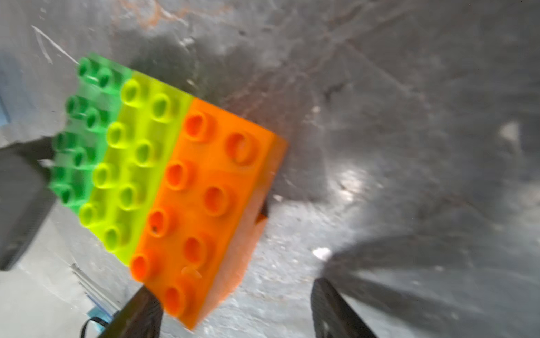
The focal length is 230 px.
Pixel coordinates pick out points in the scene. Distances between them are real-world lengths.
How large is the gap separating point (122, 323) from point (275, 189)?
0.065 meters

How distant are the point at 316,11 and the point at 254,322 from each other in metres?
0.159

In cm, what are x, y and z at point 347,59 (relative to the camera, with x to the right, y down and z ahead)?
(2.1, -2.8, 6.5)

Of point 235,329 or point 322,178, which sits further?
point 235,329

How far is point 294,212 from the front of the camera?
9.7 centimetres

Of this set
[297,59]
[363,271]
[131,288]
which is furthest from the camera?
[131,288]

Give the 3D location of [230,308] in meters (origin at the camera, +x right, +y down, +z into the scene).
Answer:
(-0.028, 0.088, 0.161)

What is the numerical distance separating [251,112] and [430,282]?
0.078 m

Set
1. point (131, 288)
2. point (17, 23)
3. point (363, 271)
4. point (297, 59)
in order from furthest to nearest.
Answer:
point (131, 288) → point (17, 23) → point (363, 271) → point (297, 59)

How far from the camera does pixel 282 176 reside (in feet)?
0.303

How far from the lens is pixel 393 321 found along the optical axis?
0.097 meters

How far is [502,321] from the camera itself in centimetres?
7.8

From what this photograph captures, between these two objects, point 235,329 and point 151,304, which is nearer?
point 151,304

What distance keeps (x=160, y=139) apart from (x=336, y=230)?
0.234ft

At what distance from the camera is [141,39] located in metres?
0.097

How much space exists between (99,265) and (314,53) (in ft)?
1.335

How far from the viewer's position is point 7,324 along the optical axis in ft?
1.413

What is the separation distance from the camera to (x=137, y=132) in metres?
0.079

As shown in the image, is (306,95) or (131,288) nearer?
(306,95)

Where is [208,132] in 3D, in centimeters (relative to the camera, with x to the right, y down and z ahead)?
(-1.9, -1.0, 6.8)

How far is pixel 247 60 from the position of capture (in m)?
0.078

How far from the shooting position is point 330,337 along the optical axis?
0.086 m

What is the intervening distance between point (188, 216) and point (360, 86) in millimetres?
62
